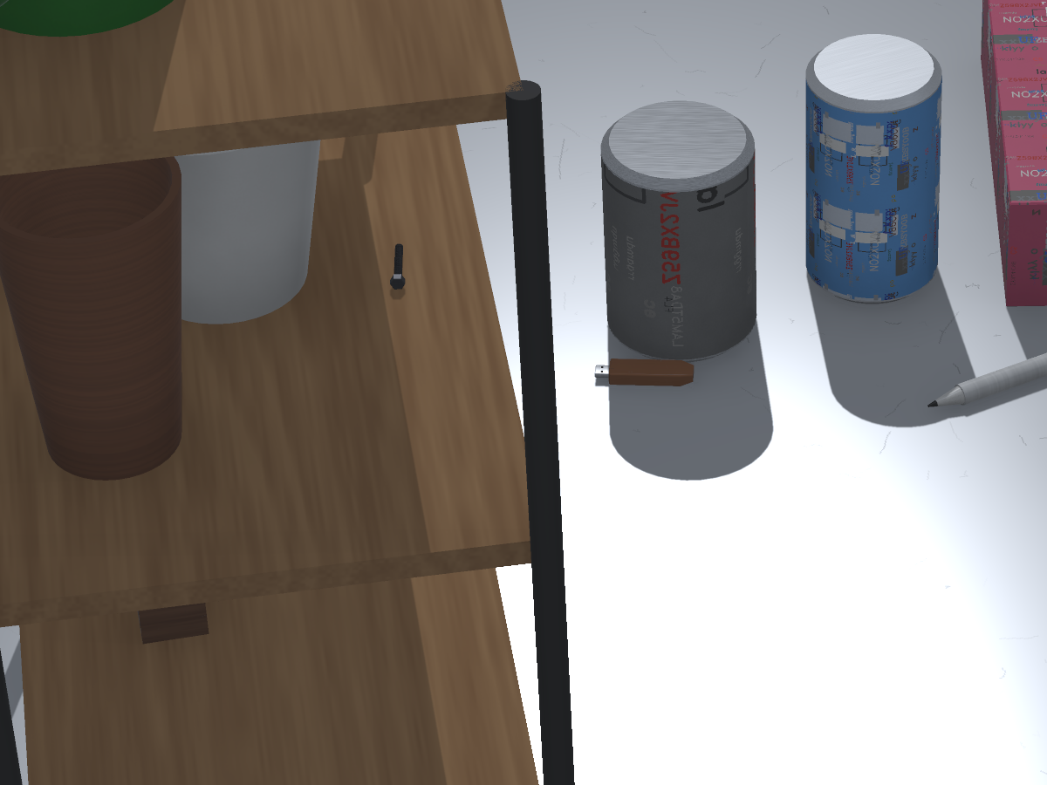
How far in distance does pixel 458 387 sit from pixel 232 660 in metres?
0.210

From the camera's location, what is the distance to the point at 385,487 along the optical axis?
1362 millimetres

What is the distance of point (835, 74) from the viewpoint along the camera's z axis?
1975 millimetres

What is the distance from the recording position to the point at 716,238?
1.955m

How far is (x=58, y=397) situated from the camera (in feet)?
4.426

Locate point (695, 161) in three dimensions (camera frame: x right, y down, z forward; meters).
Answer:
(0.082, -0.110, 1.944)

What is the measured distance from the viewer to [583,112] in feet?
7.139

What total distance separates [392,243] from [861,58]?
1.860 ft

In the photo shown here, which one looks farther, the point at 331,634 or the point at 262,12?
the point at 331,634

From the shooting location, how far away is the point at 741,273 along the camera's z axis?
198.0cm

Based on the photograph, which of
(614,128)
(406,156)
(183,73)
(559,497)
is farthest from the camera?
(614,128)

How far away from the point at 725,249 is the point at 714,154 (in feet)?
0.156

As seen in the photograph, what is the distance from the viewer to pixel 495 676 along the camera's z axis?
154.9 centimetres

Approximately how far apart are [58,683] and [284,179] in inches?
10.18

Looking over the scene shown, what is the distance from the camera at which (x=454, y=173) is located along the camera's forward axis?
1.504 metres

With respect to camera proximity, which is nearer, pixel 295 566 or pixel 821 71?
pixel 295 566

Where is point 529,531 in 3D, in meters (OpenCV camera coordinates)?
(0.002, 0.046, 1.340)
